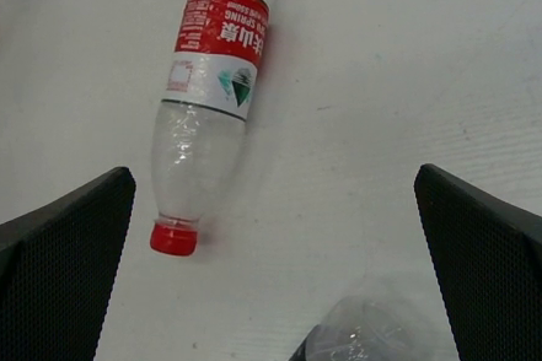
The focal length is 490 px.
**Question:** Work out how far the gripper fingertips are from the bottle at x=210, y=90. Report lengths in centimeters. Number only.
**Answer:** 18

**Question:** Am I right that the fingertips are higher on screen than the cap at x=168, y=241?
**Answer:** yes

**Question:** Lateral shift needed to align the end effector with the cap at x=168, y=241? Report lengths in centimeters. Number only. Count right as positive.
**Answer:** -7

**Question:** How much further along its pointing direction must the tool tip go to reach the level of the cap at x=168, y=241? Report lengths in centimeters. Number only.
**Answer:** 6

